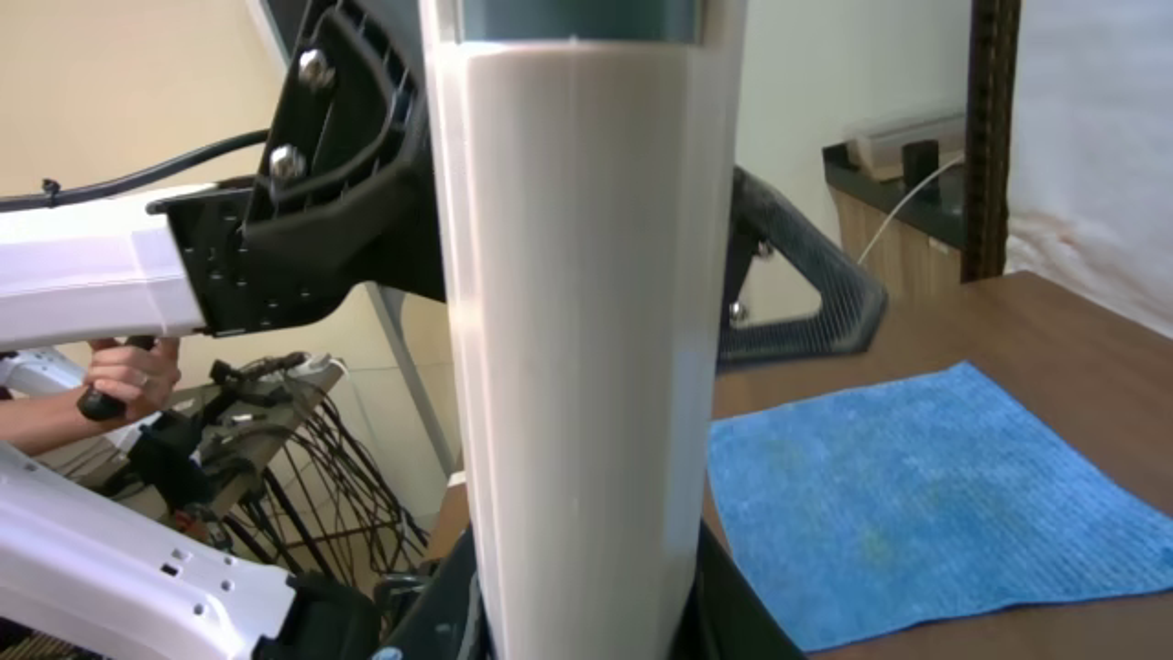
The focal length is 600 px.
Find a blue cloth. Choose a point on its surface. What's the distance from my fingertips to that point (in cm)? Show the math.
Where the fingertips would meet: at (584, 518), depth ≈ 9.9 cm
Blue cloth: at (913, 506), depth ≈ 50.8 cm
Ahead = object depth − fingertip depth = 50.8 − 9.9 = 40.9 cm
Right of the fingertips ≈ 28.2 cm
Down from the fingertips ≈ 11.7 cm
Distance = √(ahead² + right² + down²) = √(40.9² + 28.2² + 11.7²) = 51.0 cm
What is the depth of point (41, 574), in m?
0.30
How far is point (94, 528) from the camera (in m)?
0.32
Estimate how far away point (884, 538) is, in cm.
48.8
